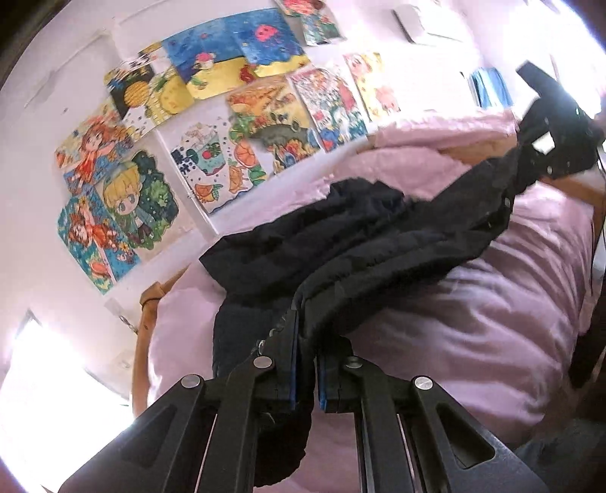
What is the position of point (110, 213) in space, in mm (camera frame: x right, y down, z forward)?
(-699, -151, 603)

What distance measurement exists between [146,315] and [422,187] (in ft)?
3.057

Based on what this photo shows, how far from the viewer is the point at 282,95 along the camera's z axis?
75.0 centimetres

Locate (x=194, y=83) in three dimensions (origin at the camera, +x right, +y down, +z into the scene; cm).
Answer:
(-38.7, -60.4, 57.6)

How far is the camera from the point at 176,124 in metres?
0.625

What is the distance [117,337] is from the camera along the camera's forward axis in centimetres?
72.5

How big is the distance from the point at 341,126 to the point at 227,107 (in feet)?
1.628

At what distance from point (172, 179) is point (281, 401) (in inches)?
32.65

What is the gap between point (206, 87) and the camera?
1.982ft

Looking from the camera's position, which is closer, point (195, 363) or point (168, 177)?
point (195, 363)

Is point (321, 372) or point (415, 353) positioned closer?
point (321, 372)

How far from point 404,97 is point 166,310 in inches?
56.67

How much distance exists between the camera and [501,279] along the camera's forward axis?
0.214 meters

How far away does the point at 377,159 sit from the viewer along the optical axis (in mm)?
707

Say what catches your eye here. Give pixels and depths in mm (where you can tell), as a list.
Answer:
- pink cover (473, 314): 207 mm
- large black padded jacket (378, 242)

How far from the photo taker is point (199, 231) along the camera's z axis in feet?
2.581

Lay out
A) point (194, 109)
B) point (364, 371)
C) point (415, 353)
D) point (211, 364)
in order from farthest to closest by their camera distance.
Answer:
point (194, 109) → point (211, 364) → point (415, 353) → point (364, 371)

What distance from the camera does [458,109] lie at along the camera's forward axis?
1.202m
